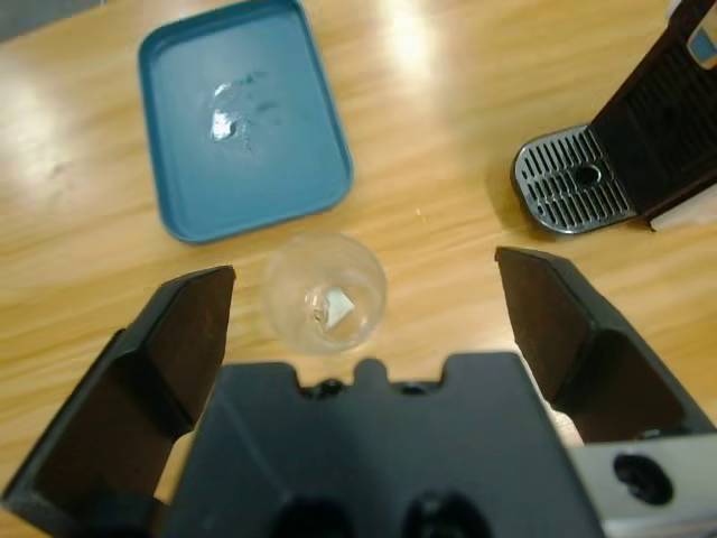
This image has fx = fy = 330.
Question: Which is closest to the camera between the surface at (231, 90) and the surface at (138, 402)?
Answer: The surface at (138, 402)

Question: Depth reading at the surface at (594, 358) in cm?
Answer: Approximately 7.1 cm

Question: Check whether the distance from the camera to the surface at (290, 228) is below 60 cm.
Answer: Yes

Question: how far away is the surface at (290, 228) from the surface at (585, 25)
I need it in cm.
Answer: Approximately 34.1 cm

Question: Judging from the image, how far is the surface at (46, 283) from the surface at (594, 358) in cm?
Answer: Approximately 40.0 cm

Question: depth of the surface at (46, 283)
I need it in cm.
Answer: Approximately 29.1 cm

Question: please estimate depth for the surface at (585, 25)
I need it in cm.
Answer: Approximately 31.0 cm

